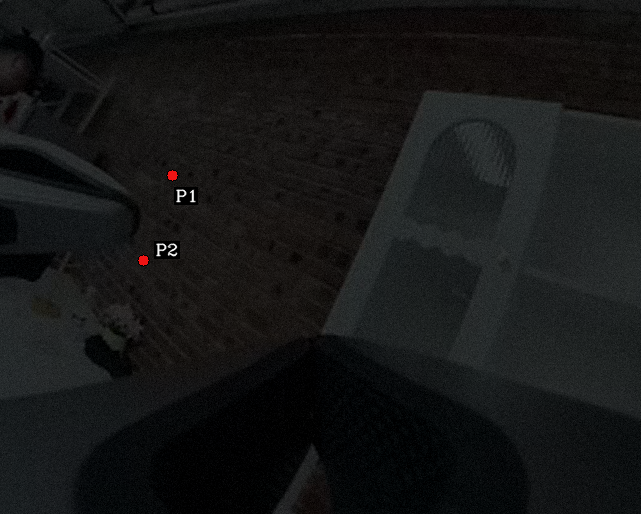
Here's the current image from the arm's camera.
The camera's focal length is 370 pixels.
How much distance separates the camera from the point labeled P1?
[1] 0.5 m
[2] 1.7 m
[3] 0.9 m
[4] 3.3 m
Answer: [2] 1.7 m
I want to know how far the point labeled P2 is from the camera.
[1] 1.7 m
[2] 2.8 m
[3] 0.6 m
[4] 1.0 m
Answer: [1] 1.7 m
